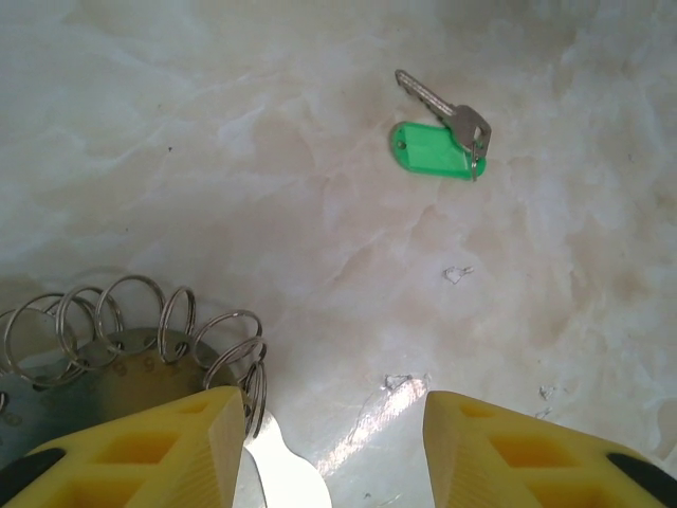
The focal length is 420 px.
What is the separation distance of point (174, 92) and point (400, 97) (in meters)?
0.092

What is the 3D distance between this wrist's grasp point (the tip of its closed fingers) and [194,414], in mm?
32

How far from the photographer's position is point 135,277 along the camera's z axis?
0.126m

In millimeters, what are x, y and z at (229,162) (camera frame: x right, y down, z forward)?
(-35, -33, 143)

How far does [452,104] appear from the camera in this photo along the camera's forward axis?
0.189m

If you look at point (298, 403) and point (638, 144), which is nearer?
point (298, 403)

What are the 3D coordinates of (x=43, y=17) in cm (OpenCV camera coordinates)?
(-8.8, -7.3, 12.5)

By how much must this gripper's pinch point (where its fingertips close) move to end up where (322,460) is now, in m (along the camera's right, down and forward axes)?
(-0.004, 0.036, 0.049)

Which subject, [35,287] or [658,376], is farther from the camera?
[658,376]

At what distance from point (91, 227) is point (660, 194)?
300 millimetres

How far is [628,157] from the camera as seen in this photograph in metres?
0.240

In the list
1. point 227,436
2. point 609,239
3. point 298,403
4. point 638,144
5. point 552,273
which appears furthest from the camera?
point 638,144

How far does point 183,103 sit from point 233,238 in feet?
0.159

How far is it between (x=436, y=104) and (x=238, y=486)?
16.7cm

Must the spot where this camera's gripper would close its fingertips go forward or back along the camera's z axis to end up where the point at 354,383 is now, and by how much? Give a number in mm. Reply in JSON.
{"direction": "forward", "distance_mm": 57}

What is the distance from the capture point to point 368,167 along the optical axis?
0.544ft

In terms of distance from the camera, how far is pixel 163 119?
0.136 m

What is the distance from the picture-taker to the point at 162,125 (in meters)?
0.136

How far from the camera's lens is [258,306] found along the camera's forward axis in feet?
0.461

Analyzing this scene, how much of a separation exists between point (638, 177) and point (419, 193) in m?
0.160

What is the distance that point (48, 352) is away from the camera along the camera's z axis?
11.5cm

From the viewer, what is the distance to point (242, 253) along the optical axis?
141 millimetres

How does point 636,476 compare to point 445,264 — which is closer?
point 636,476

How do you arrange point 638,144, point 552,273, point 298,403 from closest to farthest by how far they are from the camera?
point 298,403, point 552,273, point 638,144

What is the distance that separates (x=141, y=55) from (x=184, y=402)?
114mm

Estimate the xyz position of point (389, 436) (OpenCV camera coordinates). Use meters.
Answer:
(0.022, 0.067, 0.154)

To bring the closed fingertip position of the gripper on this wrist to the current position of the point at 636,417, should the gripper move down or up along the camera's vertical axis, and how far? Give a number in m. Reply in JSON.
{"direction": "down", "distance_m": 0.048}
